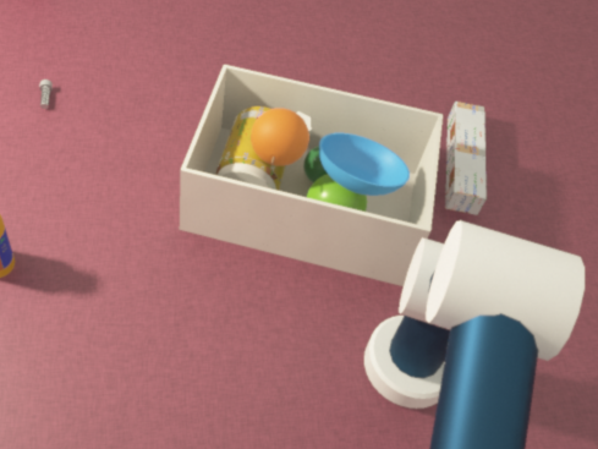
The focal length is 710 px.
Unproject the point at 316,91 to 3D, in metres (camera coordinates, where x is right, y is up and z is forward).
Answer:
(0.023, 0.180, 0.962)

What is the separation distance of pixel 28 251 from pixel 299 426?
0.399 m

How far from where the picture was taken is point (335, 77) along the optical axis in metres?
1.157

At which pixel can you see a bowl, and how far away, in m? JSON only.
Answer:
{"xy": [362, 164], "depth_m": 0.951}

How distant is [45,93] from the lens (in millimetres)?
1027

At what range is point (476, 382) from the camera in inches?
19.54

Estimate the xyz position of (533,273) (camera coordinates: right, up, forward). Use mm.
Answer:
(160, -33, 507)

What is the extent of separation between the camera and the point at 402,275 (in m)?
0.915

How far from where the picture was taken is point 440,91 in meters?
1.172

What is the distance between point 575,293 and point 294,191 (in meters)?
0.538

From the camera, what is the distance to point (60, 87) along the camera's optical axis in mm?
1059

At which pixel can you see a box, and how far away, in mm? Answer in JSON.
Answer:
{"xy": [466, 159], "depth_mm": 1032}

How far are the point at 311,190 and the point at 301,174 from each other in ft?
0.303

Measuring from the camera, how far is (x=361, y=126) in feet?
3.271

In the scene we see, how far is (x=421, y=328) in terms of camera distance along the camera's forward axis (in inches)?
29.40

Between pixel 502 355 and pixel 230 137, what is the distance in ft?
1.798
